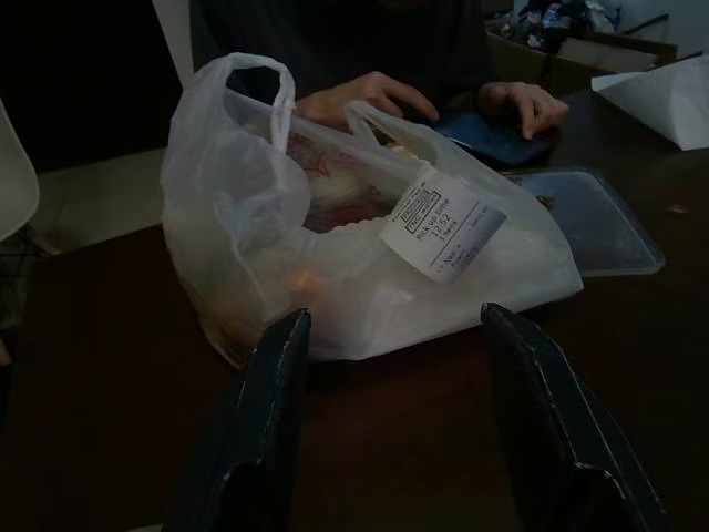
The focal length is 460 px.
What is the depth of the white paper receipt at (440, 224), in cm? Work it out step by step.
Physical size ≈ 5.1 cm
Edges: (410, 263), (469, 189)
Size in the image = √((469 − 410)² + (263 − 189)²) = 95 px
Distance = focal length × physical size ÷ size in the image = 460 × 5.1 ÷ 95 = 24.7 cm
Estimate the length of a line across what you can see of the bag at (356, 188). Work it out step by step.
Physical size ≈ 20.9 cm
Edges: (167, 246), (468, 155)
Size in the image = √((468 − 167)² + (246 − 155)²) = 314 px
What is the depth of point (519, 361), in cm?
8.4
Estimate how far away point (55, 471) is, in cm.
25.9
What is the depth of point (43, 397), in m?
0.30
